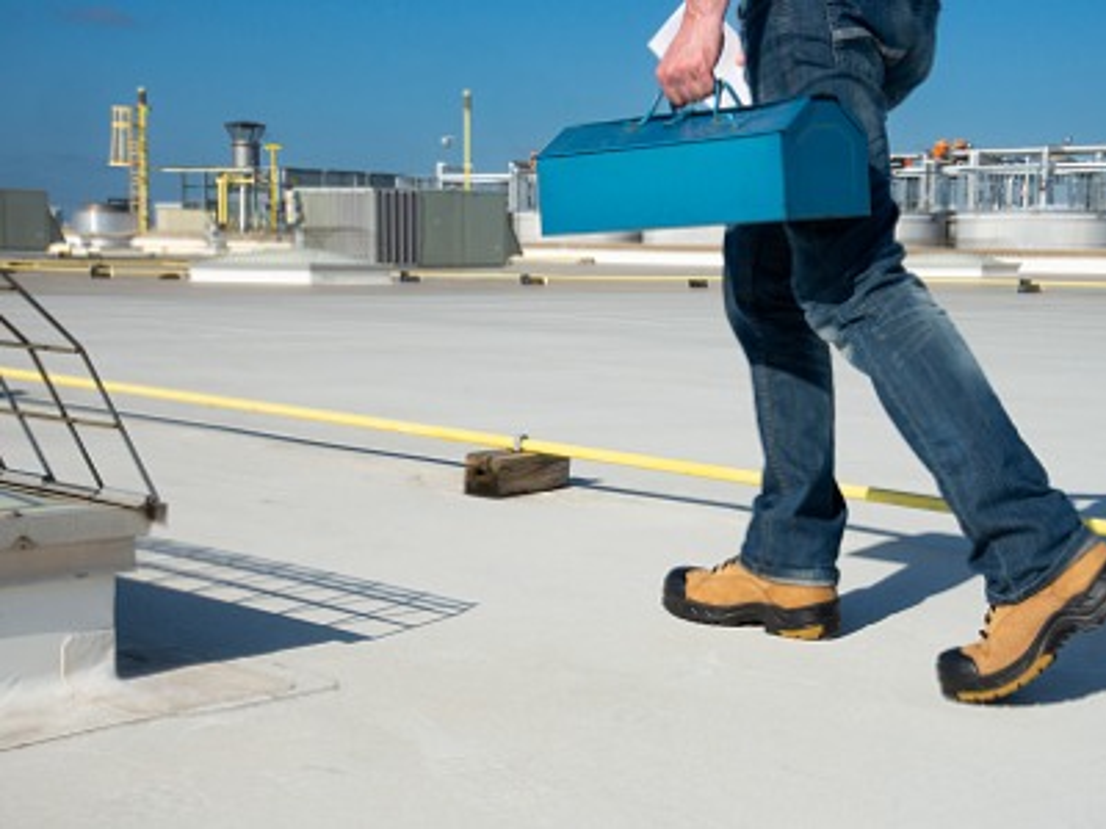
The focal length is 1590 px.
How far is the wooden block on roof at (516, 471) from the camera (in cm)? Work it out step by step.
Opposite edges: (463, 474), (570, 474)
Physical size ≈ 27.6 cm
Size in the image = 570 - 463 = 107 px
Depth = focal length · physical size / size in the image = 1590 · 27.6 / 107 = 410.1 cm
